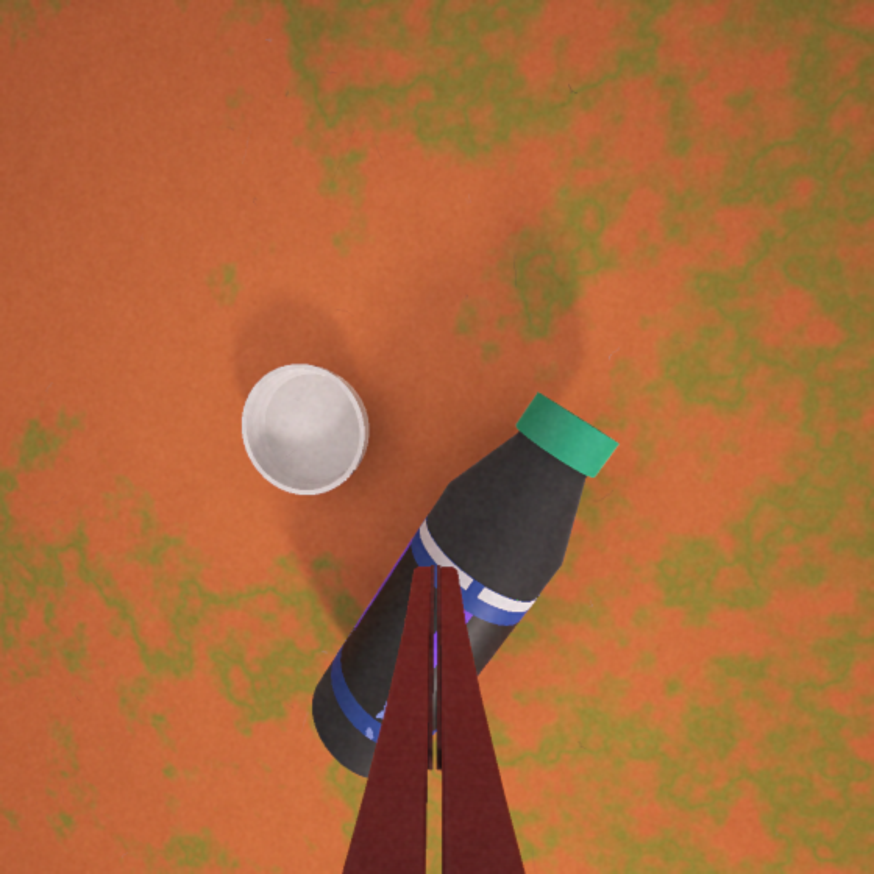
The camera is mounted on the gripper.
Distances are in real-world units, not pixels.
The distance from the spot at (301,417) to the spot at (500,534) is 10 centimeters.
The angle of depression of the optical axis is 77 deg.
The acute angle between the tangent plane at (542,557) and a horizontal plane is 39 deg.
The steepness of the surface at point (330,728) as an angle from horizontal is 29 deg.
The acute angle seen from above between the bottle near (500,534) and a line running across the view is 58 deg.
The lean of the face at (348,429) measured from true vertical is 90 deg.
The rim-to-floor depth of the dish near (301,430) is 1 centimeter.
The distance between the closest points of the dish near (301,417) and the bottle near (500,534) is 3 centimeters.
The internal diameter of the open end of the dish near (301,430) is 5 centimeters.
